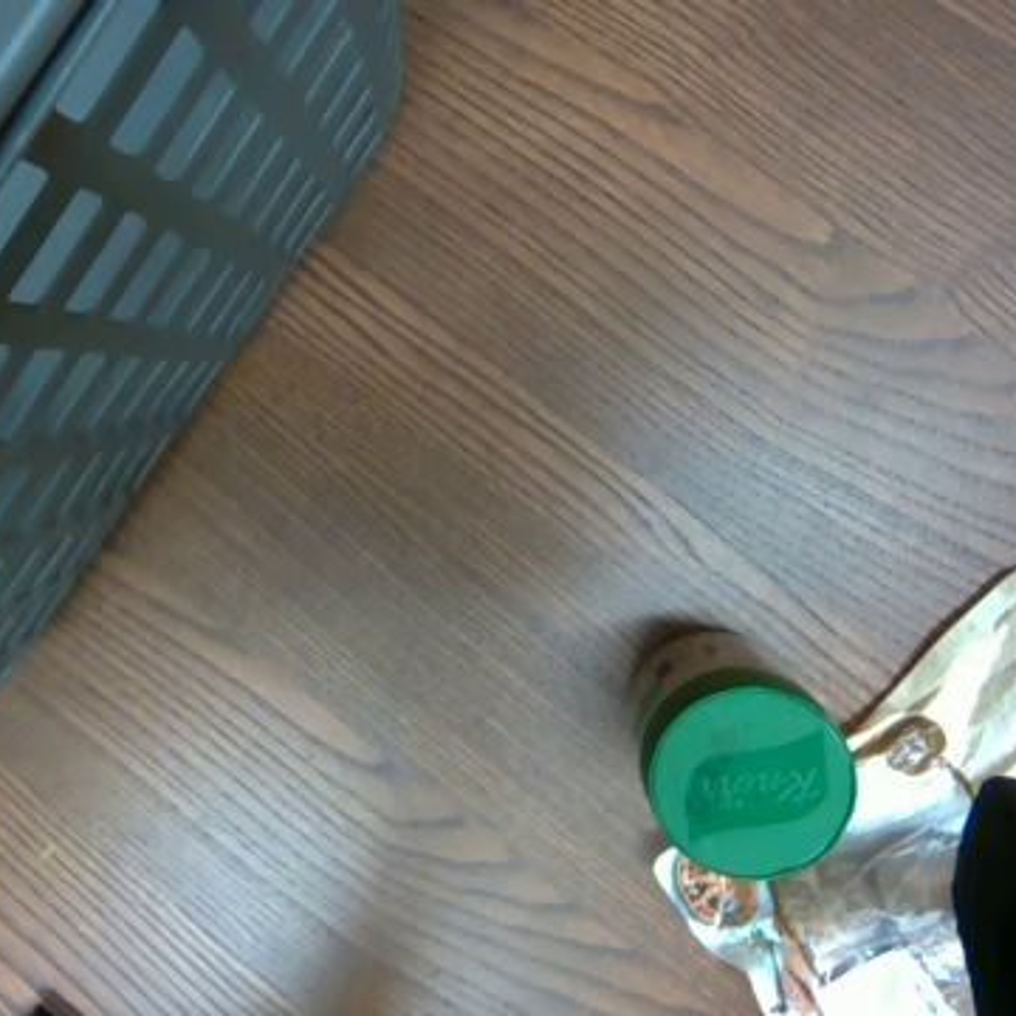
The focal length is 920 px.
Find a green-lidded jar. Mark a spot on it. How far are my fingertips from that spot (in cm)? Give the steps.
Where the fingertips would meet: pixel (411, 835), depth ≈ 9.5 cm
Green-lidded jar: pixel (746, 752), depth ≈ 30.1 cm
Ahead = object depth - fingertip depth = 30.1 - 9.5 = 20.6 cm
Right of the fingertips ≈ 10.8 cm
Down from the fingertips ≈ 4.5 cm
Total distance = sqrt(ahead^2 + right^2 + down^2) = sqrt(20.6^2 + 10.8^2 + 4.5^2) = 23.7 cm
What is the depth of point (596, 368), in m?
0.378
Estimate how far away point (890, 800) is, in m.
0.372
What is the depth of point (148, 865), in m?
0.426
